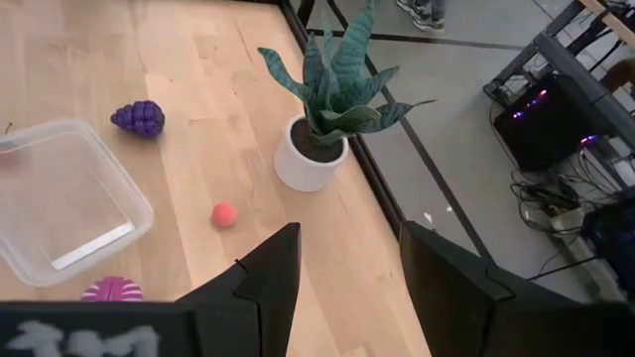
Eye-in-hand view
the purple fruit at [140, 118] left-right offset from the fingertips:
Left: 24.3 centimeters.
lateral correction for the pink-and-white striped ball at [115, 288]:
Left: 21.0 centimeters.
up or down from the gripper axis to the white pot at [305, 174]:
Down.
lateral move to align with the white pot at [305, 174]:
Left: 3.1 centimeters.
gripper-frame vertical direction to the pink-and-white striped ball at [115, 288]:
Down.
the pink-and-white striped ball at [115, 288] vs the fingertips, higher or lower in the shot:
Lower.
